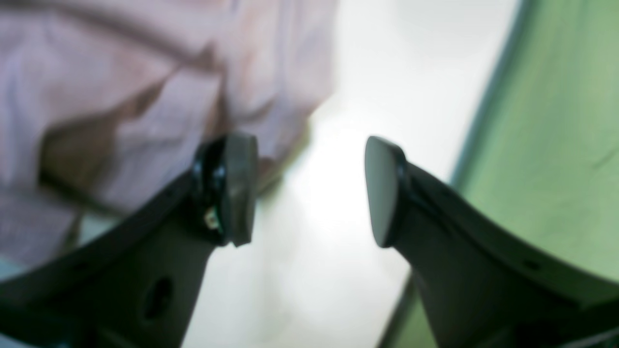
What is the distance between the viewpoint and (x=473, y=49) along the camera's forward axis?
15.8cm

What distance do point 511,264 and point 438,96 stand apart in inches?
5.09

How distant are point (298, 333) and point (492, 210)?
0.16 metres

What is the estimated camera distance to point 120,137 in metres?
0.11

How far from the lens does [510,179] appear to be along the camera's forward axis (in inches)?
7.50

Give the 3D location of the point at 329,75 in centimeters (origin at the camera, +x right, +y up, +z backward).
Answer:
(0.9, 5.0, -13.3)

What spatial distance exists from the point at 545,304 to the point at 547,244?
0.25 meters

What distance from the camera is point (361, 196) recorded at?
6.10 inches

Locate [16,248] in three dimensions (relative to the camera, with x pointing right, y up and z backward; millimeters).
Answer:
(-122, -31, -108)

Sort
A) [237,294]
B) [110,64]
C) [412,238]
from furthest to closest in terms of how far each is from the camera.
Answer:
1. [237,294]
2. [110,64]
3. [412,238]

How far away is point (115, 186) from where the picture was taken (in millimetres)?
112

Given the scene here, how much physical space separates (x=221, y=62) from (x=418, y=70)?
10.6cm

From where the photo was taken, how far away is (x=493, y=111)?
6.79 inches

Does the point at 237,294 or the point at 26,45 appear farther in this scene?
the point at 237,294

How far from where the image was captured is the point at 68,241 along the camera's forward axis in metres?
0.11

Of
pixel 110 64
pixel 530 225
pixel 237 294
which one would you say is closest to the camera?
pixel 110 64

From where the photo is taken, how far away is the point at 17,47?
97mm

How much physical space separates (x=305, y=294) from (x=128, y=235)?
120 mm

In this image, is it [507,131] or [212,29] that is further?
[507,131]

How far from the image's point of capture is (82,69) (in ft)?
0.34

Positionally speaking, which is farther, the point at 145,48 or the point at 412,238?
the point at 145,48

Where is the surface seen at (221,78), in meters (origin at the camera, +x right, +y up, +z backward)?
(-0.040, 0.044, -0.120)

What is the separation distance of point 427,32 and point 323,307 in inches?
6.79
